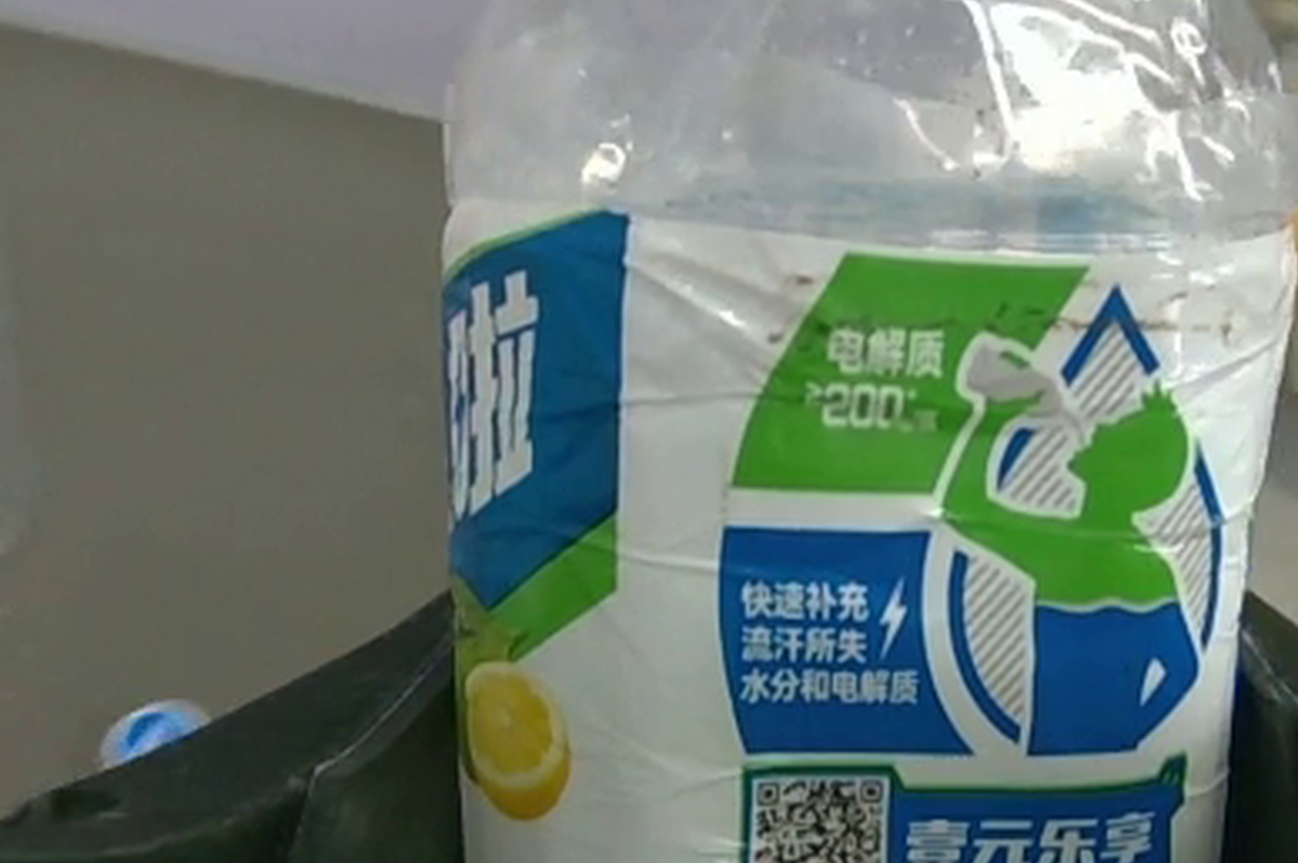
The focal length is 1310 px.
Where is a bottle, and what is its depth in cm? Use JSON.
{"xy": [881, 138], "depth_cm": 7.8}
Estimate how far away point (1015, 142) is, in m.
0.079
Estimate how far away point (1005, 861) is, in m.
0.085
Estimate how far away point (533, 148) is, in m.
0.084
